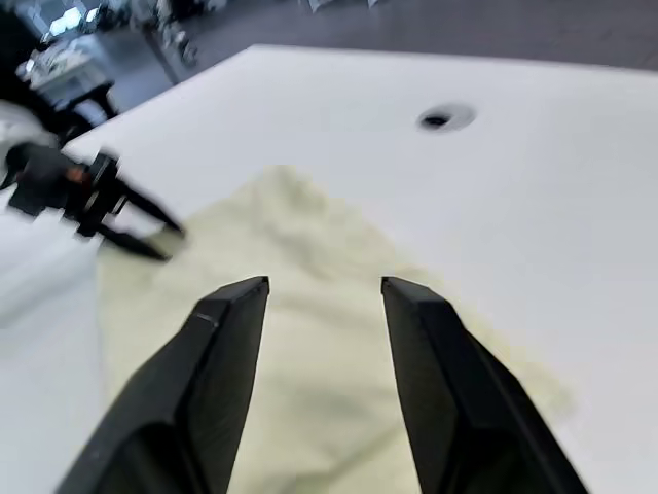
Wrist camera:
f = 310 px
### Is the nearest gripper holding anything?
No, its two black fingers are open with nothing gripped between them.

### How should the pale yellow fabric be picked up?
Pinch it gently by an edge or corner and lift slowly so it doesn't bunch up.

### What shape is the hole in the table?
Round

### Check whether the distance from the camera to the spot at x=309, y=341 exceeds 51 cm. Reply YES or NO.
NO

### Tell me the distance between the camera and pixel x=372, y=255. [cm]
Roughly 26.4 cm from the viewpoint.

